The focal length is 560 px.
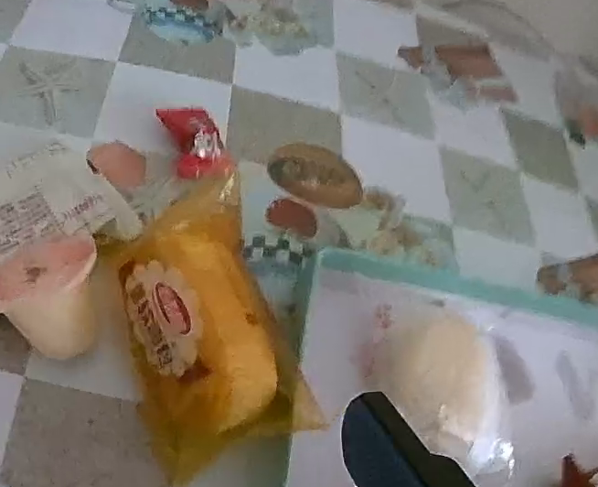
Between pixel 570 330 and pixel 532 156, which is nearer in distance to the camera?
pixel 570 330

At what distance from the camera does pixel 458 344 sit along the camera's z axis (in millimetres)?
224

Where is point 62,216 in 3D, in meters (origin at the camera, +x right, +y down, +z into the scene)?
(-0.097, -0.011, 0.216)

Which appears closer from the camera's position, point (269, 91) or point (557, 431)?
point (557, 431)

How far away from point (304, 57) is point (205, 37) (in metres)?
0.064

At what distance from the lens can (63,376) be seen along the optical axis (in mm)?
202

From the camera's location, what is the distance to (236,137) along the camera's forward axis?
292 millimetres

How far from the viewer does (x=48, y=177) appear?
8.72 inches

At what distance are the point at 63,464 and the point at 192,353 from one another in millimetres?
69

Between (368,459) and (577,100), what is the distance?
43.5 centimetres

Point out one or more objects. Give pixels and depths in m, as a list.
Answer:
- yellow cake pack [203, 337]: 0.181 m
- round cream bun [449, 365]: 0.217 m
- small red candy [188, 139]: 0.262 m
- pale pudding pack [38, 255]: 0.194 m

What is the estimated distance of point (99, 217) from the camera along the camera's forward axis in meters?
0.221

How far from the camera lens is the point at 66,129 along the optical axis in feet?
0.852

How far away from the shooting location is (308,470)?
0.707 feet

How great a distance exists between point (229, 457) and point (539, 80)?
0.381m

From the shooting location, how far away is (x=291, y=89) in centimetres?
32.5

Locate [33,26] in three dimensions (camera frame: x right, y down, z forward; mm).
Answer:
(-152, -133, 290)

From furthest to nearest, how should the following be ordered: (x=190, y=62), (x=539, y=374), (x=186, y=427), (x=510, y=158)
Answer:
(x=510, y=158) → (x=190, y=62) → (x=539, y=374) → (x=186, y=427)
